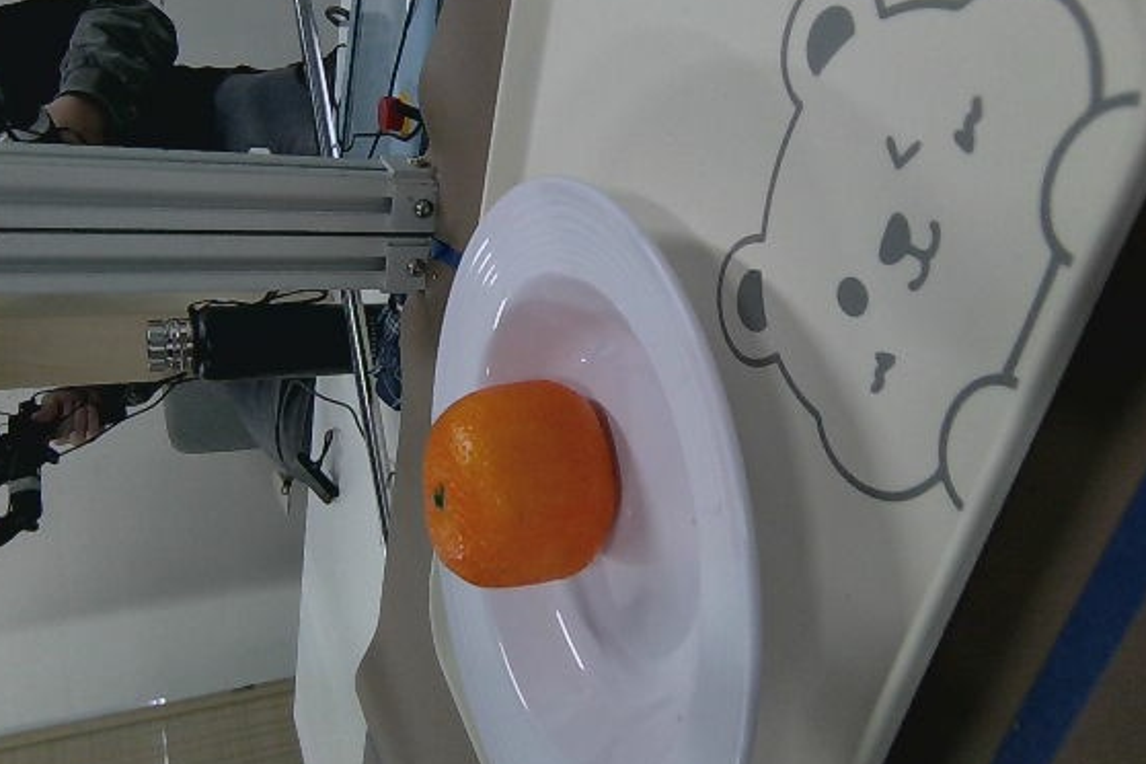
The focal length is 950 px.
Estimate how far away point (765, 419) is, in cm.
25.6
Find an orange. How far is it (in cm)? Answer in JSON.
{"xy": [520, 469], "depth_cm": 30.5}
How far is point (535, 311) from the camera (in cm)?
34.4
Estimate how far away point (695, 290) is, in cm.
28.3
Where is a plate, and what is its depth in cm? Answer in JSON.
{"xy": [606, 680], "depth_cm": 32.7}
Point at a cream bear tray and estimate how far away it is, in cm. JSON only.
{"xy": [875, 103], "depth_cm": 21.6}
